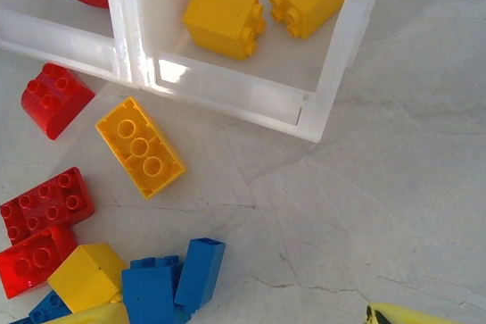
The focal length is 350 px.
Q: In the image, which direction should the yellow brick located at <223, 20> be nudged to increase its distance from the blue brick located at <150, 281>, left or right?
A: right
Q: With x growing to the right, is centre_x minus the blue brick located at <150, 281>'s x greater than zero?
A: yes
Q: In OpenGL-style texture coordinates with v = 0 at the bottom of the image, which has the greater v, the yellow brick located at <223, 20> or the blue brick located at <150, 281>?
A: the yellow brick
